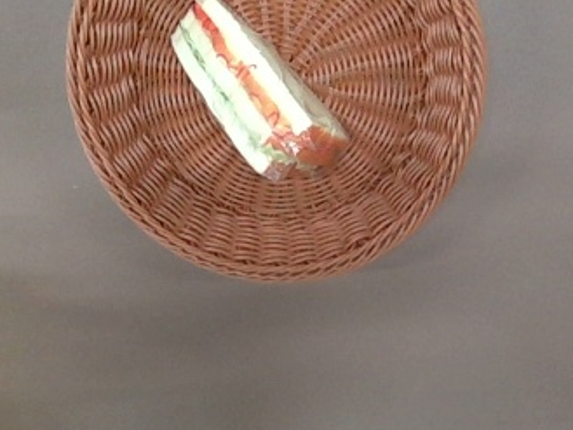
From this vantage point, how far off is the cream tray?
not visible
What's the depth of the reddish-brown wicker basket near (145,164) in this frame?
approximately 534 millimetres
